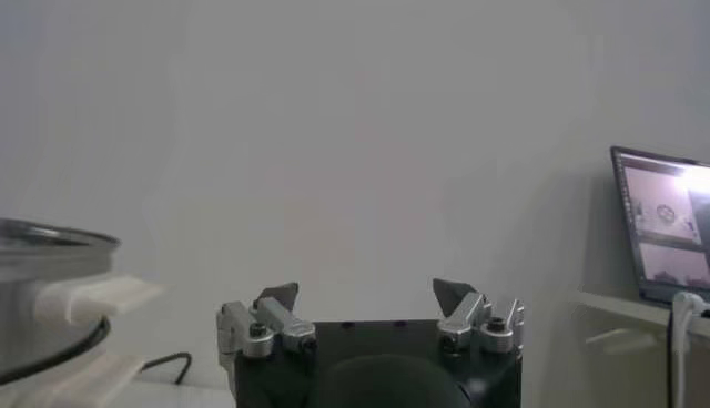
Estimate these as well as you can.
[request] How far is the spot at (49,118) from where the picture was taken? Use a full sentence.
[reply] In this image, the depth of the spot at (49,118) is roughly 22.1 inches.
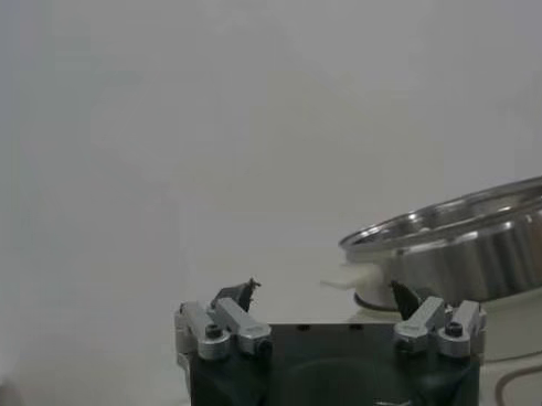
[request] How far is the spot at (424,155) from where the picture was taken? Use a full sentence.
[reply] In this image, the depth of the spot at (424,155) is roughly 30.4 inches.
